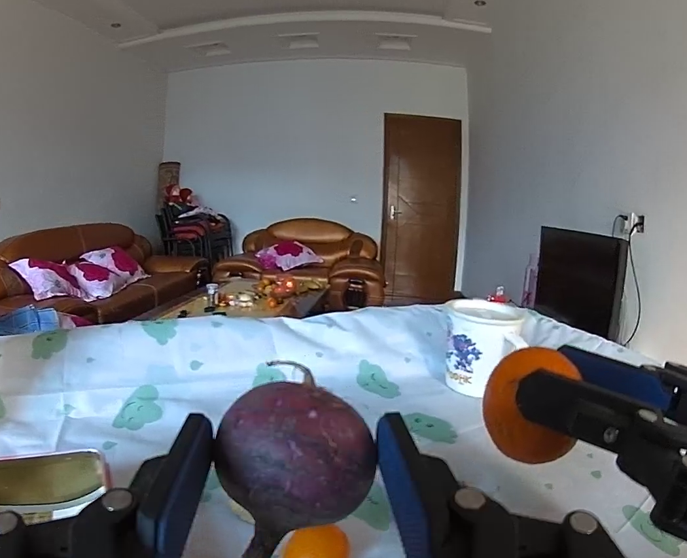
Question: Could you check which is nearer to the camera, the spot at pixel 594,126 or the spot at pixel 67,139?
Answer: The spot at pixel 594,126.

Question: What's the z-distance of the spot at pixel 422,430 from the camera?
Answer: 0.35 metres.

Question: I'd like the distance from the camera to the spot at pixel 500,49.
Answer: 2.89 metres.

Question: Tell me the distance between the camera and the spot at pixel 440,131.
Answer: 4.25 metres.

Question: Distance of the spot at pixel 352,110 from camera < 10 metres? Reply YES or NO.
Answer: YES.

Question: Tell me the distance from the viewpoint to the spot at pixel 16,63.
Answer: 1.92 metres.

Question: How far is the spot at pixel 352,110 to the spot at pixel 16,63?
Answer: 3.40 metres.

